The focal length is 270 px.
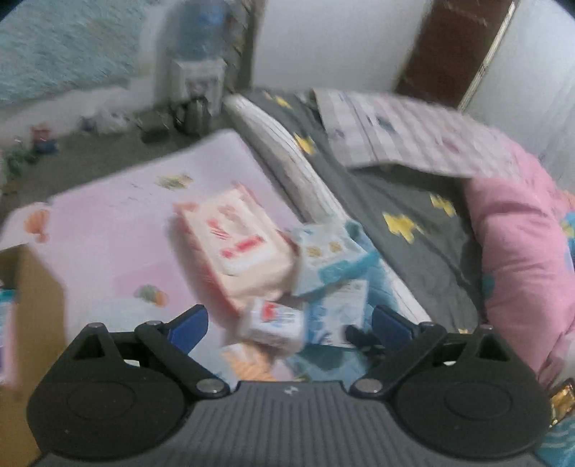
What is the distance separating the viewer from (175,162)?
0.479 metres

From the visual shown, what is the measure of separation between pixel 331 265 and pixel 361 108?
0.485m

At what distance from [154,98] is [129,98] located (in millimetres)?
170

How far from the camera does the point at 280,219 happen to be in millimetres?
428

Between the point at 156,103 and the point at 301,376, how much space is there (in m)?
1.765

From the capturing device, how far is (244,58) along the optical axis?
133.6 cm

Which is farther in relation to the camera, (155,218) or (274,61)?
(274,61)

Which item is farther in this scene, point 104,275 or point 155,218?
point 155,218

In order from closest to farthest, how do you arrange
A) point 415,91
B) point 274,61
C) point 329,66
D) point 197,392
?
point 197,392 < point 274,61 < point 329,66 < point 415,91

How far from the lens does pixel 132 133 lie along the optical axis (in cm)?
123.7

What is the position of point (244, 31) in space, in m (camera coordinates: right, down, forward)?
(-0.269, -1.248, 1.178)

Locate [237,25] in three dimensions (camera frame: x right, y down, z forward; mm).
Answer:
(-299, -1250, 1122)

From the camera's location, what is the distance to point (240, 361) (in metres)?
0.266

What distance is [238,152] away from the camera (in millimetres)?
500

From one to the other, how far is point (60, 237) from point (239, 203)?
0.324 metres

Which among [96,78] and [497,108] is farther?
[497,108]

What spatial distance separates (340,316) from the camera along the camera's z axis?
0.315 m

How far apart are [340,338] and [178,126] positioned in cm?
138.3

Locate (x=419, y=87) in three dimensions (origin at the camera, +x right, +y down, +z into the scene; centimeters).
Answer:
(129.4, -158.0, 211.5)

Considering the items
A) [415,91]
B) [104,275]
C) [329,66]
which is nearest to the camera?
[104,275]

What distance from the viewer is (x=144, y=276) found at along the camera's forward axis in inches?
13.27

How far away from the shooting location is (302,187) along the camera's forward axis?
42.8 cm

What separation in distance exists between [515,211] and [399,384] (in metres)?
0.558
